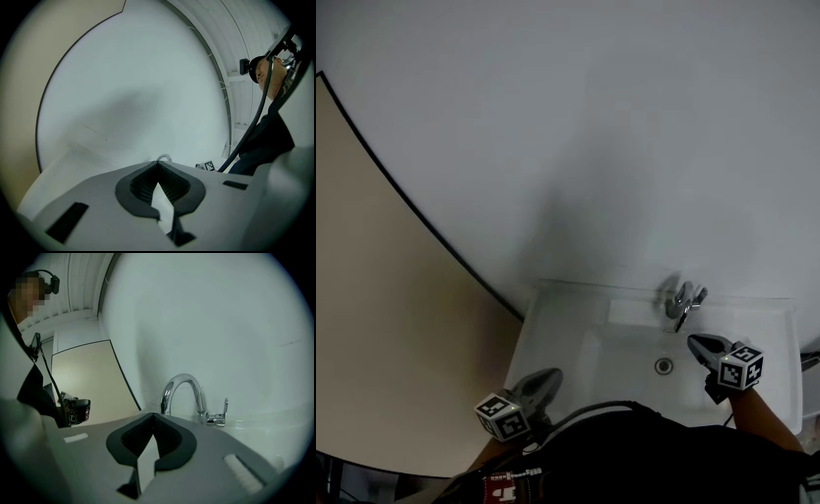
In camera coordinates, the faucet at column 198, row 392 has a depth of 207 mm.
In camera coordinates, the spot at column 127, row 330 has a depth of 542 mm.
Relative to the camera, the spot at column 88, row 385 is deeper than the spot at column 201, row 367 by 415 mm.
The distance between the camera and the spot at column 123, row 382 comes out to 882 mm.
